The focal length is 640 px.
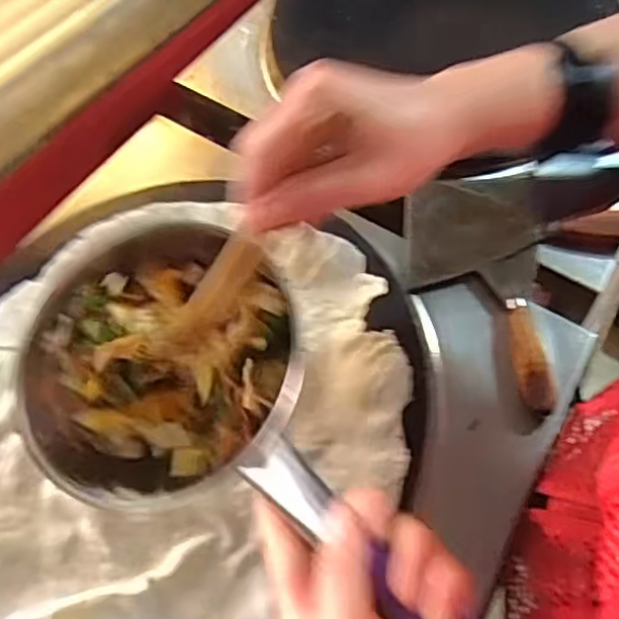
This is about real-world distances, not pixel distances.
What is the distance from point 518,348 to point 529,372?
20mm

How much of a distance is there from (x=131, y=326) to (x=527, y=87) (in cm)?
29.2

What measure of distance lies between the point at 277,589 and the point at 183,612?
164 millimetres

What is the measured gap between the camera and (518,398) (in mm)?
520

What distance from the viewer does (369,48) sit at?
70.4 centimetres

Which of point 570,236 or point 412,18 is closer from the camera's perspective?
point 570,236

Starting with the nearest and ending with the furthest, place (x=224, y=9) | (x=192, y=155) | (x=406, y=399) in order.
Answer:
(x=406, y=399)
(x=192, y=155)
(x=224, y=9)

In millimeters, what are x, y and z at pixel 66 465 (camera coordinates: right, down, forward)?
(-141, 86, 436)

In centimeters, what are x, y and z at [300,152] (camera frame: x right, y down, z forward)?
(-0.4, -7.3, 28.8)

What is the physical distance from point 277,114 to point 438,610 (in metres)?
0.218

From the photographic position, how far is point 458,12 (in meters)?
0.695

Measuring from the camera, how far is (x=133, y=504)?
0.383 metres

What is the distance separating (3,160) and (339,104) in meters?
0.560

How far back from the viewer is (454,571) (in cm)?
29.5

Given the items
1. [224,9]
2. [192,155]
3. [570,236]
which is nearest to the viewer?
[570,236]

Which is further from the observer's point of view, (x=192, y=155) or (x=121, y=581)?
(x=192, y=155)

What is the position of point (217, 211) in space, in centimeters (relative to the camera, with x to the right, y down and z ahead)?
(-7.9, -9.0, 57.8)

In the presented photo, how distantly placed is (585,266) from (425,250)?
0.139m

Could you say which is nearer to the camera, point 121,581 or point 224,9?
point 121,581

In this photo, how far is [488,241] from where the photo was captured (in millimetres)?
560

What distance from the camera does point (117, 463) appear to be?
1.460 ft

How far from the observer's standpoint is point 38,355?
43.1 cm

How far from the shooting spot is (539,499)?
0.467m
